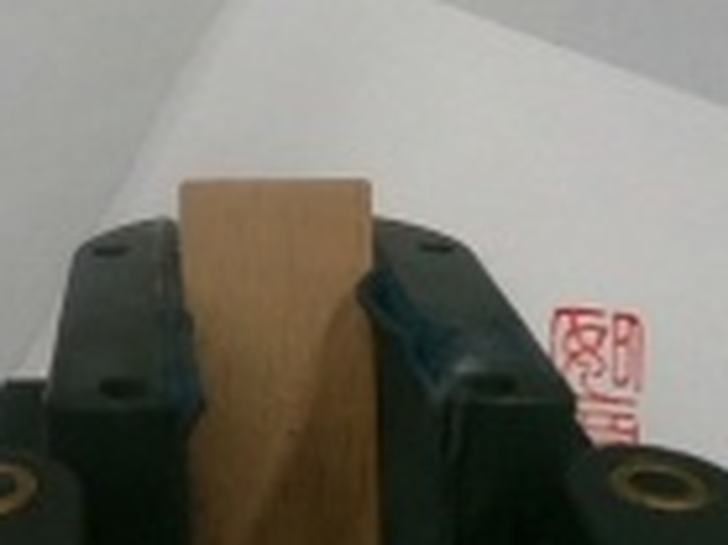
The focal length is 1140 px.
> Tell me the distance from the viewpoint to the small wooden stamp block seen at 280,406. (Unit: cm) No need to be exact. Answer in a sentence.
The z-distance from the camera to the small wooden stamp block seen at 280,406 is 10 cm.
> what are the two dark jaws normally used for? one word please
gripping
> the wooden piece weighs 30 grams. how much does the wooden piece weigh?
30 grams
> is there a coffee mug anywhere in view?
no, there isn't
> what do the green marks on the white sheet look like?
the marks are red, not green
